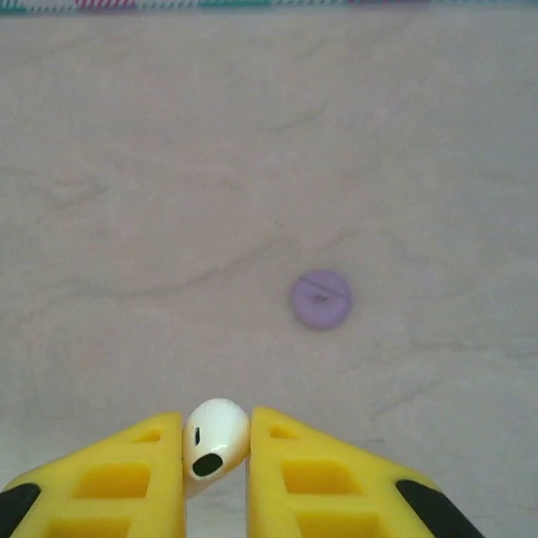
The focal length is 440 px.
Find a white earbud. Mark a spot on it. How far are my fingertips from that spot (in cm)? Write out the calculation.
Where the fingertips would meet: at (214, 436), depth ≈ 9.3 cm
White earbud: at (216, 430), depth ≈ 8.5 cm
Ahead = object depth - fingertip depth = 8.5 - 9.3 = -0.8 cm
Right of the fingertips ≈ 0.0 cm
Down from the fingertips ≈ -0.4 cm
Distance = sqrt(ahead^2 + right^2 + down^2) = sqrt((-0.8)^2 + 0.0^2 + (-0.4)^2) = 0.9 cm
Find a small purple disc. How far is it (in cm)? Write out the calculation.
Pixel: (321, 297)
Edges: (291, 300), (351, 300)
Span in pixels = 351 - 291 = 60 px
Real span ≈ 4.8 cm
Distance from the camera = focal length * real span / span in pixels = 440 * 4.8 / 60 = 35.2 cm
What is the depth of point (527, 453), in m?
0.315
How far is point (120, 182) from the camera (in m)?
0.470
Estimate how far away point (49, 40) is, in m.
0.565
